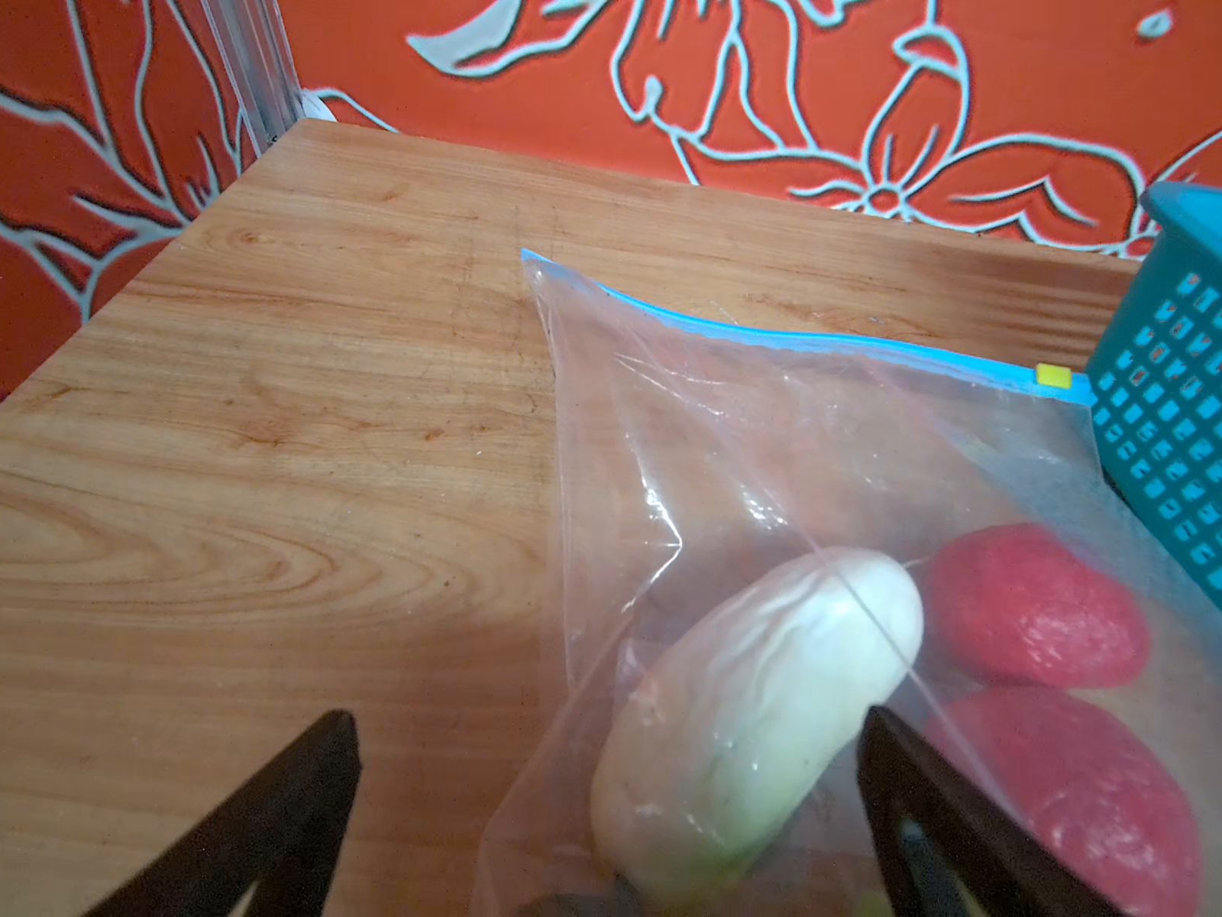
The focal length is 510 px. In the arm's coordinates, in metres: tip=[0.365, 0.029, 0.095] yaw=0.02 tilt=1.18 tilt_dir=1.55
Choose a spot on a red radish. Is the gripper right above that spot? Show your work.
Red radish: at (1032, 616)
Where the gripper would land: (570, 811)
Gap right in the picture ~ 0.160 m
Gap up in the picture ~ 0.051 m
Picture right, in the arm's axes = (cos(yaw), sin(yaw)) = (cos(0.02), sin(0.02)) = (1.000, 0.020)
Picture up, in the arm's axes = (-sin(yaw), cos(yaw)) = (-0.020, 1.000)
Move = gap right * picture right + gap up * picture up = 0.160 * (1.000, 0.020) + 0.051 * (-0.020, 1.000) = (0.159, 0.054) m
Goal = tip + move = (0.365, 0.029) + (0.159, 0.054) = (0.524, 0.083) m
Length of the move = sqrt(0.159**2 + 0.054**2) = 0.168 m
Lined up (within 0.02 m)? 0.168 >= 0.02, so no
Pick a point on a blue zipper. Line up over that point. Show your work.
Blue zipper: at (787, 341)
Where the gripper would land: (570, 811)
Gap right in the picture ~ 0.121 m
Gap up in the picture ~ 0.217 m
Picture right, in the arm's axes = (cos(yaw), sin(yaw)) = (cos(0.02), sin(0.02)) = (1.000, 0.020)
Picture up, in the arm's axes = (-sin(yaw), cos(yaw)) = (-0.020, 1.000)
Move = gap right * picture right + gap up * picture up = 0.121 * (1.000, 0.020) + 0.217 * (-0.020, 1.000) = (0.117, 0.219) m
Goal = tip + move = (0.365, 0.029) + (0.117, 0.219) = (0.482, 0.248) m
Length of the move = sqrt(0.117**2 + 0.219**2) = 0.248 m
Already lined up (within 0.02 m)? 0.248 >= 0.02, so no
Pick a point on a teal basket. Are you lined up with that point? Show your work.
Teal basket: at (1205, 371)
Where the gripper would land: (570, 811)
Gap right in the picture ~ 0.259 m
Gap up in the picture ~ 0.137 m
Picture right, in the arm's axes = (cos(yaw), sin(yaw)) = (cos(0.02), sin(0.02)) = (1.000, 0.020)
Picture up, in the arm's axes = (-sin(yaw), cos(yaw)) = (-0.020, 1.000)
Move = gap right * picture right + gap up * picture up = 0.259 * (1.000, 0.020) + 0.137 * (-0.020, 1.000) = (0.256, 0.142) m
Goal = tip + move = (0.365, 0.029) + (0.256, 0.142) = (0.621, 0.171) m
Length of the move = sqrt(0.256**2 + 0.142**2) = 0.293 m
Lined up (within 0.02 m)? 0.293 >= 0.02, so no
